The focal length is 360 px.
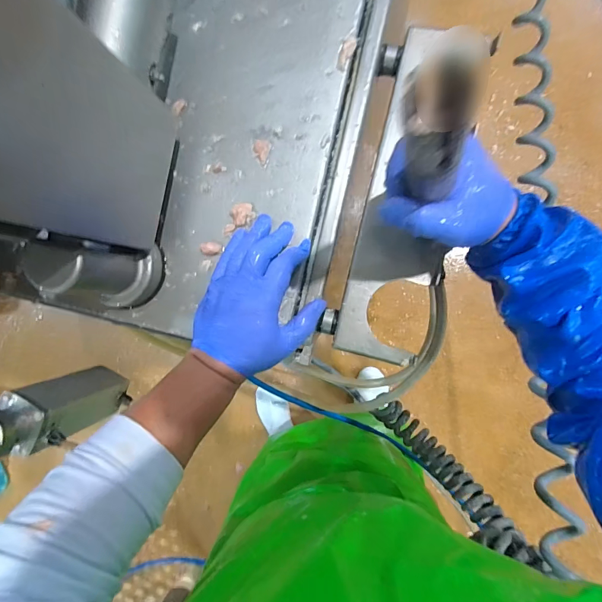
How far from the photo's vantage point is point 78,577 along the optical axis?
9.05 inches

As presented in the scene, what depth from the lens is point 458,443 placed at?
1.159 m

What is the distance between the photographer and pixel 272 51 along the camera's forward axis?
38.3 centimetres

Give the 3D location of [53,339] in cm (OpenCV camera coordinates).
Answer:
(-97.7, 15.4, 142.4)

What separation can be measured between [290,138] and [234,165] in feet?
0.219

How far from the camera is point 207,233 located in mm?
397

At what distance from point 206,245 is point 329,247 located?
133 millimetres

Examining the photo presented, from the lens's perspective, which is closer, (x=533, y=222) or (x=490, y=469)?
(x=533, y=222)

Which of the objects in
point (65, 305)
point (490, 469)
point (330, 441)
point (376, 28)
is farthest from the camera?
point (490, 469)

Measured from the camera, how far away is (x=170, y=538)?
4.491ft

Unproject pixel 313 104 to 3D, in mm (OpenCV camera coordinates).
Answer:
(13, -207, 379)

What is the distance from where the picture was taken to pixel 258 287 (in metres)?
0.339

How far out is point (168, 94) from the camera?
0.396 metres

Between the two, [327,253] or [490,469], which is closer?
[327,253]

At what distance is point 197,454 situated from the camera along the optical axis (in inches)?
52.29

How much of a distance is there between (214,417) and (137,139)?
0.269 meters

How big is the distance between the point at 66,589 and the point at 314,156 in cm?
39.9

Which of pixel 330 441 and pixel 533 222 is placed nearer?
pixel 533 222

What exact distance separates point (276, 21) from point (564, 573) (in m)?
0.696

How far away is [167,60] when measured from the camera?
1.317 feet

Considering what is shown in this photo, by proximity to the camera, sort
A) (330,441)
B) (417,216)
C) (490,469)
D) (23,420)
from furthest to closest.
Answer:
(490,469)
(330,441)
(23,420)
(417,216)

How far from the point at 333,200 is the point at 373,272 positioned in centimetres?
9.0

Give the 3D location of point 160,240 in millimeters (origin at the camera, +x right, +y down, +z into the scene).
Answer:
(-158, -68, 404)
